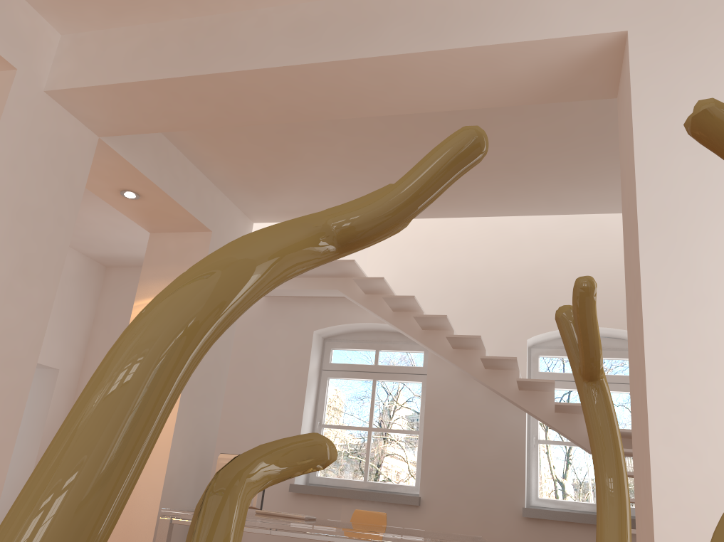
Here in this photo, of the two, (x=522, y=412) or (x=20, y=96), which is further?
(x=522, y=412)

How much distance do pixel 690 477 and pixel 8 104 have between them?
3.67 meters

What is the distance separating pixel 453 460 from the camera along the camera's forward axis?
6.13 metres

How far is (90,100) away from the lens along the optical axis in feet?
12.2

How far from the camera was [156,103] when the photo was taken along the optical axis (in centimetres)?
368

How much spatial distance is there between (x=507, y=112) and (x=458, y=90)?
93cm

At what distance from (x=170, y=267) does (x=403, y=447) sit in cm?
435

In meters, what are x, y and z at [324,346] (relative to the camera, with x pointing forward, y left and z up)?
(7.29, 0.44, -0.87)

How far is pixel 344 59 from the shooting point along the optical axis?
3143 millimetres

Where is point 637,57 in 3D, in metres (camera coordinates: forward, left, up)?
(2.71, -1.18, 0.91)

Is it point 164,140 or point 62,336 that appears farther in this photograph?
point 62,336

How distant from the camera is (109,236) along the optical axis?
702 cm

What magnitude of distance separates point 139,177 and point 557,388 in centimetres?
445

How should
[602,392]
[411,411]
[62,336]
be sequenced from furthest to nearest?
[411,411], [62,336], [602,392]

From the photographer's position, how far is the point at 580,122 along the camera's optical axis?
413 centimetres

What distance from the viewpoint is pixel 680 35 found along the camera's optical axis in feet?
8.82

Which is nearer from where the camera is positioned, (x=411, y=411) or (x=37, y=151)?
(x=37, y=151)

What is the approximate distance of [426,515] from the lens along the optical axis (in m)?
6.02

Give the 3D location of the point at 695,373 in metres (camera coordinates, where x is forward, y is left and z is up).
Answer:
(2.22, -1.17, -0.36)

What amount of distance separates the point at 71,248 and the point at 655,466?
7041 mm

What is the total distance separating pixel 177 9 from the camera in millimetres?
3497

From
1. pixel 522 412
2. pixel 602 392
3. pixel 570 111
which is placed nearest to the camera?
pixel 602 392

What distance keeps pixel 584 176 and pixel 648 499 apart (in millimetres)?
3056
